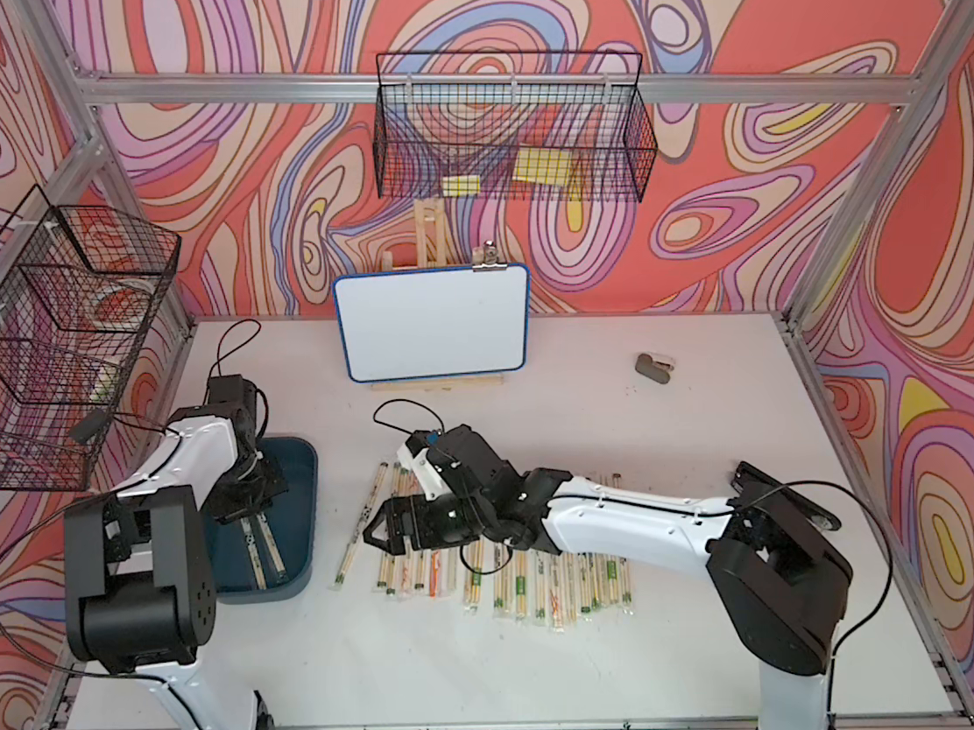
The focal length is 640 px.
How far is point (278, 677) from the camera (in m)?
0.900
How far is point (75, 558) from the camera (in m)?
0.480
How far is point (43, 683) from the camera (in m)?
0.853
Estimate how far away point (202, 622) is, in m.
0.506
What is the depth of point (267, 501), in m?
0.862
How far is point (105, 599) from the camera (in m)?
0.482
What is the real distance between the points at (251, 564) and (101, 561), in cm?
45.1
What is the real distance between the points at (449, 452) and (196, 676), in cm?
30.7
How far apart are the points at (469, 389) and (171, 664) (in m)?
0.679
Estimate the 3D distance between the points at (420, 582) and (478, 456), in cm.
30.2
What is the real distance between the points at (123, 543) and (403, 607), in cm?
45.3
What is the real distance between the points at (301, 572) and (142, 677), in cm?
33.0
